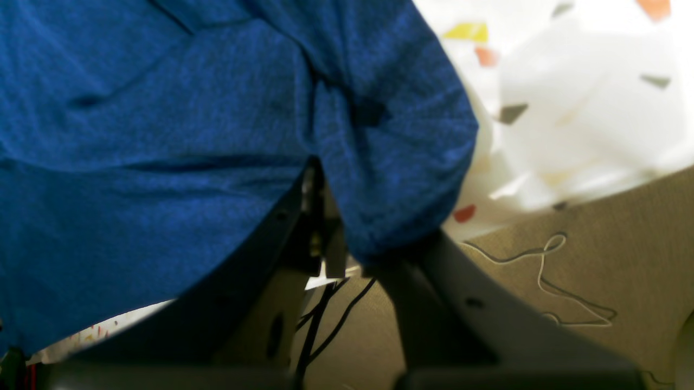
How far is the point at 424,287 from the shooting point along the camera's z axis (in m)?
0.065

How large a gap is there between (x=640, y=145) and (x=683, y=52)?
0.079ft

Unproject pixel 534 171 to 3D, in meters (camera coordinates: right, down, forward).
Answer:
(0.060, -0.007, 0.095)

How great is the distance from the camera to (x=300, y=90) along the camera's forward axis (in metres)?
0.100

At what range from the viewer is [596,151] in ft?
0.285

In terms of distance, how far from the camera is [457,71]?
8.9cm

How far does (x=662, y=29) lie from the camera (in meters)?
0.072

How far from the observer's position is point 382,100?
0.094 metres

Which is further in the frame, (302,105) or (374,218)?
(302,105)

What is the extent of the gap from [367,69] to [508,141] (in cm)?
5.0

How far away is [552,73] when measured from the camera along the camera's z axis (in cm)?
8.4

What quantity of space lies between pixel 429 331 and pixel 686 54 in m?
0.093

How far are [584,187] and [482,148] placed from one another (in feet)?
0.107

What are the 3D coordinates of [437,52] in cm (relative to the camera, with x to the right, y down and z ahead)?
(2.6, -4.2, 8.7)

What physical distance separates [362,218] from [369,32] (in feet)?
0.180

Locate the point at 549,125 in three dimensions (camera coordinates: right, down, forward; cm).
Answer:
(6.1, -2.1, 8.9)

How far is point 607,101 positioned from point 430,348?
0.270ft

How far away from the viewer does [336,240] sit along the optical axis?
0.327 ft

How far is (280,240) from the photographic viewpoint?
76 mm
